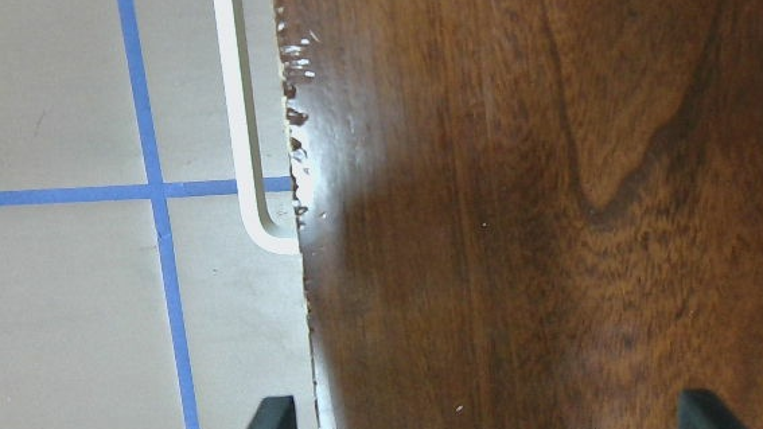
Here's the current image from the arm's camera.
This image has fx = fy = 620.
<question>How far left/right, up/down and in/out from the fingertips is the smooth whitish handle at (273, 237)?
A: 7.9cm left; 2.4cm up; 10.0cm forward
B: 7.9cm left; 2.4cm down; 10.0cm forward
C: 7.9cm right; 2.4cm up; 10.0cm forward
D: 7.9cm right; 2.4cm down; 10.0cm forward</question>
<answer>A</answer>
